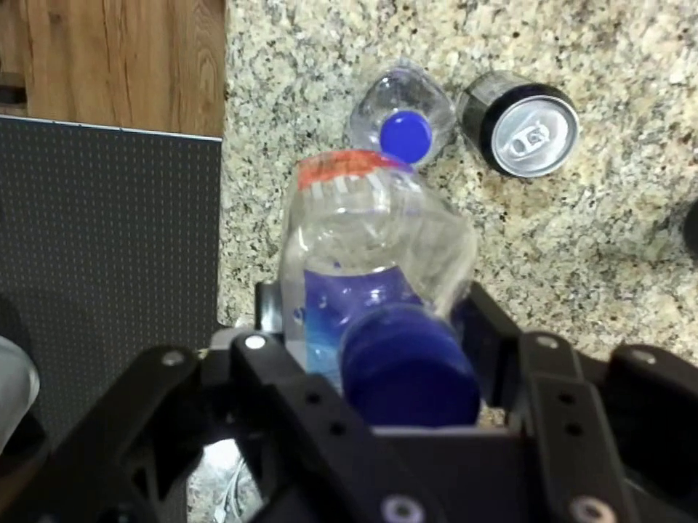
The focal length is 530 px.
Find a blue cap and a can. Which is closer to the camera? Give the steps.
Blue cap: pixel (404, 128), depth ~ 30.9 cm
Can: pixel (518, 117), depth ~ 35.4 cm
Comparison: 30.9 < 35.4
Answer: blue cap
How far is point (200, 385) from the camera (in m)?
0.12
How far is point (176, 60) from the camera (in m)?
1.32
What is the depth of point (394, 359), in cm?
12.2
